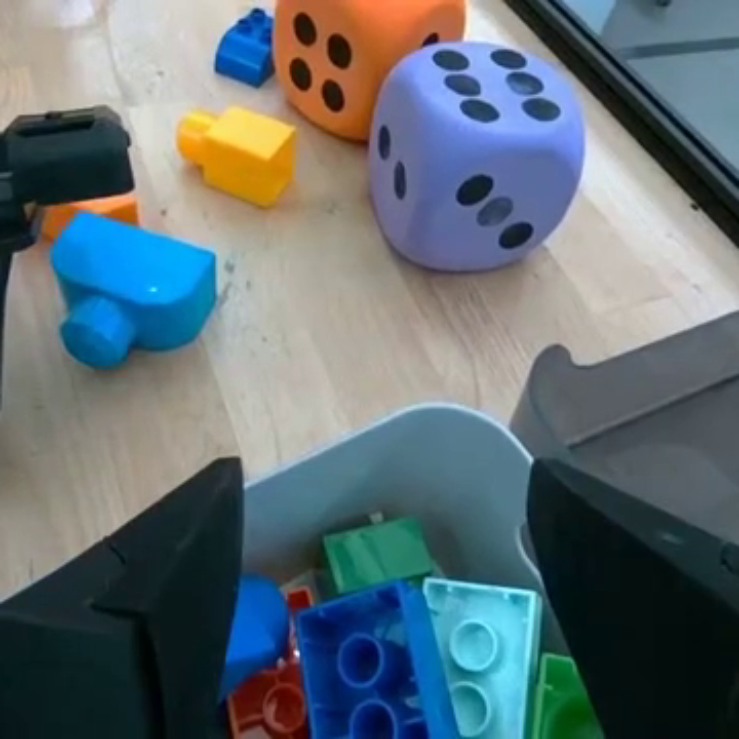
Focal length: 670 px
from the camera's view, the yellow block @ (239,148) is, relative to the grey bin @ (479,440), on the left.
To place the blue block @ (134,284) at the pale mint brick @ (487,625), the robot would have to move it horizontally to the right in the image.
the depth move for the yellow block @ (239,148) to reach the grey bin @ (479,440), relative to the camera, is closer
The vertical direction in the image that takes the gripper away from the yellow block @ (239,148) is down.
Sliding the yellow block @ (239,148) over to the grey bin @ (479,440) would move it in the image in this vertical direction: down.
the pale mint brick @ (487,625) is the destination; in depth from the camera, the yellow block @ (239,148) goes closer
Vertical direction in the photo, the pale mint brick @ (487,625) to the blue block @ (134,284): up.
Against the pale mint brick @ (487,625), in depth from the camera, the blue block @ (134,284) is farther.
